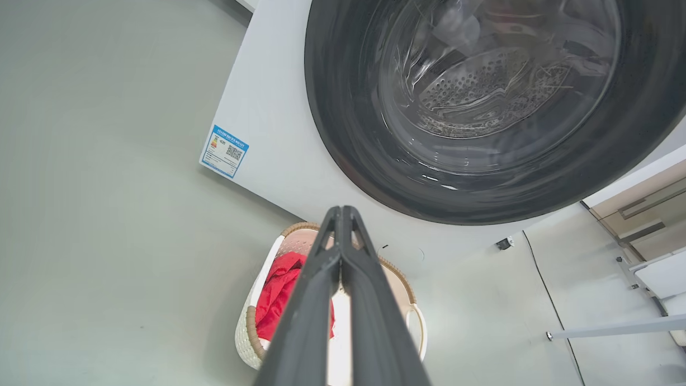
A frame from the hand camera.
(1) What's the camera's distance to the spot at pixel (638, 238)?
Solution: About 3448 mm
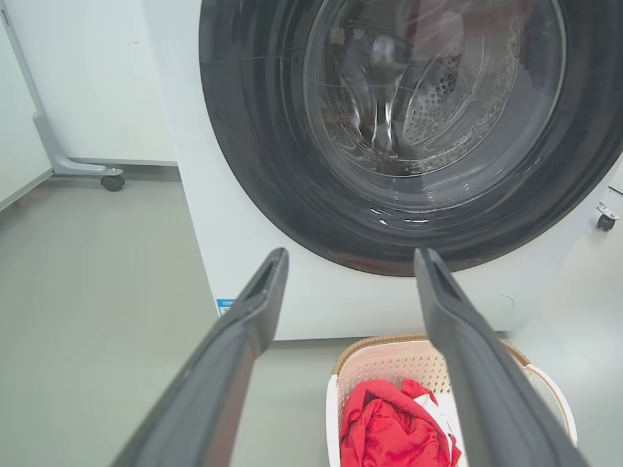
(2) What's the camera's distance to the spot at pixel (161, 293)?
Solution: About 744 mm
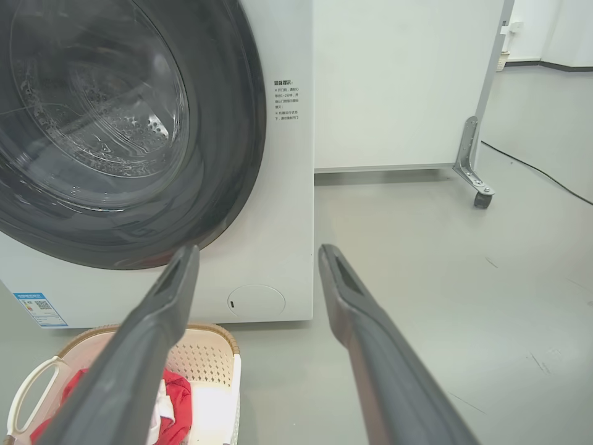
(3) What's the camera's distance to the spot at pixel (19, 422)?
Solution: About 456 mm
